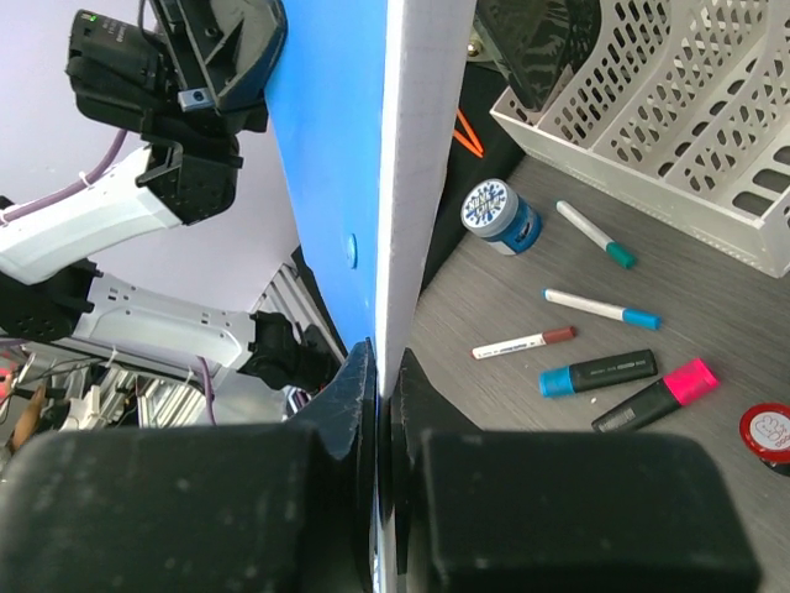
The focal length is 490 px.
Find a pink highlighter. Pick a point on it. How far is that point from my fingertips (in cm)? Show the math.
Where the fingertips would meet: at (387, 354), depth ≈ 14.9 cm
Pink highlighter: at (686, 383), depth ≈ 38.3 cm
Forward = object depth - fingertip depth = 38.3 - 14.9 = 23.4 cm
Right of the fingertips ≈ 23.5 cm
Down from the fingertips ≈ 5.2 cm
Total distance = √(forward² + right² + down²) = √(23.4² + 23.5² + 5.2²) = 33.6 cm
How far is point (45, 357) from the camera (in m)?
0.814
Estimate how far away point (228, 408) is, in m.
0.915
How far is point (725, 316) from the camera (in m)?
0.396
